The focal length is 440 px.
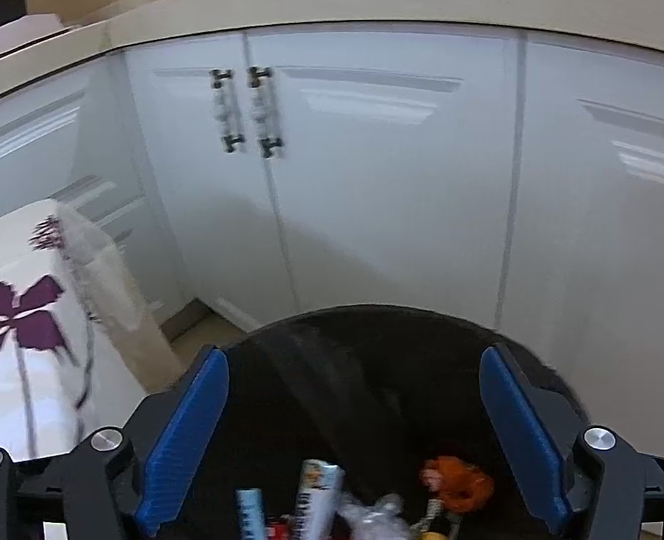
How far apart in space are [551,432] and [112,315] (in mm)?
547

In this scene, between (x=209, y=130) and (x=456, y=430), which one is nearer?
(x=456, y=430)

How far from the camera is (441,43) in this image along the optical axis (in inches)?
13.06

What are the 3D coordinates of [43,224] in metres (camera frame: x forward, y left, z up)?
(0.364, 0.284, 0.040)

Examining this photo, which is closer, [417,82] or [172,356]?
[417,82]

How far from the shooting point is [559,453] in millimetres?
71

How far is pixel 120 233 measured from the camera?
86.8cm

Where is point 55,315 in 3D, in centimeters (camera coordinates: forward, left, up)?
(25.6, 18.8, -3.3)

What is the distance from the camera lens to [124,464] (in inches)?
2.86

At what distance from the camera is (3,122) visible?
1.918ft

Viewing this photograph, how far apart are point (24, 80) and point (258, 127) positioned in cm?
47.6

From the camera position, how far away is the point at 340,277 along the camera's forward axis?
615 mm

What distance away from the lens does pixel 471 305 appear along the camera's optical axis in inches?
18.83

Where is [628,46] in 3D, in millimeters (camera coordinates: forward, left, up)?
(226, -206, 154)

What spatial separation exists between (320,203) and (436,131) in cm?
20.8

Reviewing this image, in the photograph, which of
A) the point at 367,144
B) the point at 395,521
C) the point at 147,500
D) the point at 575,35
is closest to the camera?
the point at 147,500

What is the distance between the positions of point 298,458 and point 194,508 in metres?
0.095

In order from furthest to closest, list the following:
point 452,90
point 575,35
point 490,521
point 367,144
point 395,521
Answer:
point 367,144 → point 452,90 → point 395,521 → point 490,521 → point 575,35

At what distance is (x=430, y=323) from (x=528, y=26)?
22.9 centimetres

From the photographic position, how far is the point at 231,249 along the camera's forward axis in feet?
2.606

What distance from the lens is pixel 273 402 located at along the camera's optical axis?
1.062 feet

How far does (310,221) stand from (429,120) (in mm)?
247

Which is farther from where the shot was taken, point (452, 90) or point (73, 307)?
point (452, 90)
